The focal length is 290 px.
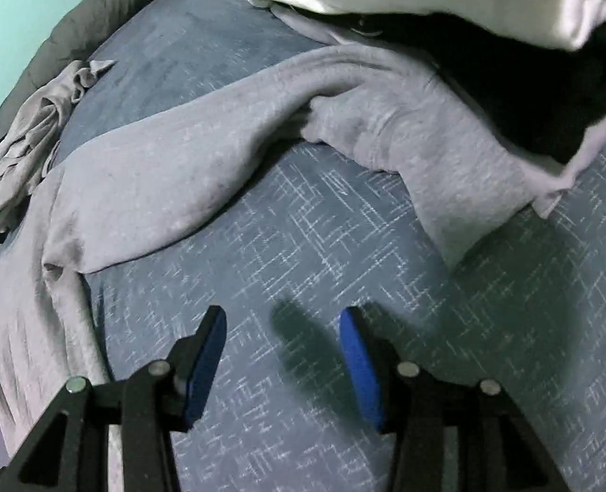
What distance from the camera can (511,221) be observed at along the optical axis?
13.3cm

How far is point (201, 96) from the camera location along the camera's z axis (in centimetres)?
26.2

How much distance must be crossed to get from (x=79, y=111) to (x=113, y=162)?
0.32 meters

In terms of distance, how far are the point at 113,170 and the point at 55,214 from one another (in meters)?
0.14

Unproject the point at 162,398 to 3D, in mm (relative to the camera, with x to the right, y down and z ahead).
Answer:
(-38, 43, 66)

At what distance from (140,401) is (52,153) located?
589 millimetres

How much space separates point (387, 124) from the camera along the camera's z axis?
16.2 cm

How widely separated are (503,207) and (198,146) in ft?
0.75

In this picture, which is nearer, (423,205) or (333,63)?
(423,205)

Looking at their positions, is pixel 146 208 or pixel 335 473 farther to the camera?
pixel 146 208

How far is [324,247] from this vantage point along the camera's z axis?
169mm

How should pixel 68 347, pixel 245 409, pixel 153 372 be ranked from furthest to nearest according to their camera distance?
pixel 68 347 → pixel 245 409 → pixel 153 372

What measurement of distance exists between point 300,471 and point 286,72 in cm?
27.3

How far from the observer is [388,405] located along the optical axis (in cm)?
6.9

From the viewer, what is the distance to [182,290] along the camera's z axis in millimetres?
201

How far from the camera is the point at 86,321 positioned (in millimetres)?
230

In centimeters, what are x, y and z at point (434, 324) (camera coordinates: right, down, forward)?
(6.8, 4.0, 13.5)

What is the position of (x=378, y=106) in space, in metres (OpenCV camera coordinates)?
(0.049, -0.088, 0.166)

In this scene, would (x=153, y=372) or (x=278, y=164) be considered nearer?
(x=153, y=372)

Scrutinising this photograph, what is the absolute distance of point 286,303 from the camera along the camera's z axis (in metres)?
0.17

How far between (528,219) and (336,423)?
0.511 ft

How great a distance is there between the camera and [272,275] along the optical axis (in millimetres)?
176

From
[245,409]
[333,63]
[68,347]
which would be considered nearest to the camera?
[245,409]
